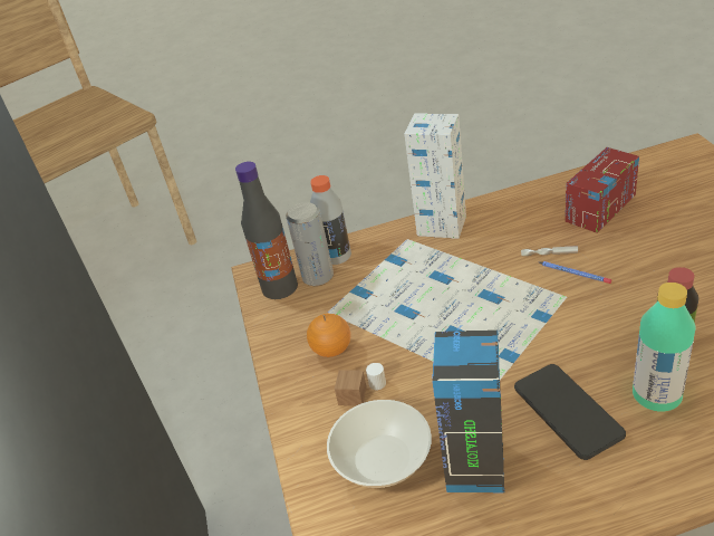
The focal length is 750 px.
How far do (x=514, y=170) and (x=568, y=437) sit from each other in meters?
1.725

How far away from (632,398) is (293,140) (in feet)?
7.087

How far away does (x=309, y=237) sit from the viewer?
45.18 inches

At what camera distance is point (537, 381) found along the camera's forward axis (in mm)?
982

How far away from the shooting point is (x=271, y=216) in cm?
112.0

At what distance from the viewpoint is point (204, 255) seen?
2416 millimetres

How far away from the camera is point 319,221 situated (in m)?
1.148

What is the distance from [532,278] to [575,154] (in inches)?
60.03

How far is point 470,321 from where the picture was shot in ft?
3.605

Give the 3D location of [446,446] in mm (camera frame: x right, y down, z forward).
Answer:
(100, 197, 827)

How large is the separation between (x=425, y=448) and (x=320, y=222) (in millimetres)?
405

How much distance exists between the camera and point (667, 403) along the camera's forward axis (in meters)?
0.915

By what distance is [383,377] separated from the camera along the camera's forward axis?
101.7cm

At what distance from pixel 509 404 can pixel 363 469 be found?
8.21 inches

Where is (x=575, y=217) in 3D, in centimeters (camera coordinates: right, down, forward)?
(35.9, -8.4, 122.3)

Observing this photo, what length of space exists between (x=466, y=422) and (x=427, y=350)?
0.275 meters

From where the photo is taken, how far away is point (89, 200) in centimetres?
279.2

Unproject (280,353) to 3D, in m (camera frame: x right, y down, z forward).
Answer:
(-0.113, 0.126, 1.108)
